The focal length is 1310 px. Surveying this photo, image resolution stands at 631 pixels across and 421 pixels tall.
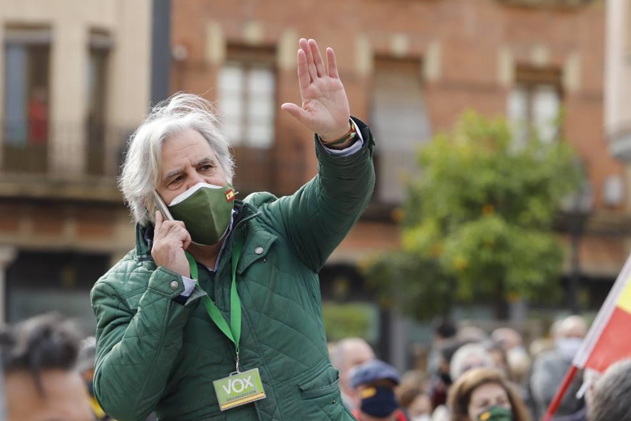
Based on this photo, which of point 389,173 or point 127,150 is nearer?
point 127,150

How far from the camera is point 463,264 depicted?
22.2m

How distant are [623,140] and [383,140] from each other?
31.1 ft

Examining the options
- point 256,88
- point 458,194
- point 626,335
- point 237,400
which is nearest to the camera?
point 237,400

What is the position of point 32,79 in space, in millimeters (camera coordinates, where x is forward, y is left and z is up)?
(25525, 5522, 2548)

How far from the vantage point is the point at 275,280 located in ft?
12.9

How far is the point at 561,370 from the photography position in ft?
34.9

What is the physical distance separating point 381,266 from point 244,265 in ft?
68.2

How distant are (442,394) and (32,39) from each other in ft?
57.4

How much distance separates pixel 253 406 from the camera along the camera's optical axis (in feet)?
12.4

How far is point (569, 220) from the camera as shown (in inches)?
858

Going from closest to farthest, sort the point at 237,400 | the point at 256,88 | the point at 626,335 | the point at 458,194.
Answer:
the point at 237,400, the point at 626,335, the point at 458,194, the point at 256,88

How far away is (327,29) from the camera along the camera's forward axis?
27460 mm

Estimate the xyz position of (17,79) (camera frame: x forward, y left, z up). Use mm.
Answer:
(25488, 5799, 2545)

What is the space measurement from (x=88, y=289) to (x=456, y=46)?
9.43m

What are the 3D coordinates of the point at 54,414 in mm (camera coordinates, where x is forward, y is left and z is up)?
(3714, 741, -579)

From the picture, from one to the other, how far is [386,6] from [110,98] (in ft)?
20.3

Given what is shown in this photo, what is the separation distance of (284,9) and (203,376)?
2371cm

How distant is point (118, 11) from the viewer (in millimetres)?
26204

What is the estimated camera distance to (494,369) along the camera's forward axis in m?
6.82

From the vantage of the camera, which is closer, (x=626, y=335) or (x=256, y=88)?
(x=626, y=335)

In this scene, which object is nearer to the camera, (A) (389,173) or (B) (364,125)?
(B) (364,125)

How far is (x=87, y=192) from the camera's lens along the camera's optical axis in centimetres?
2513
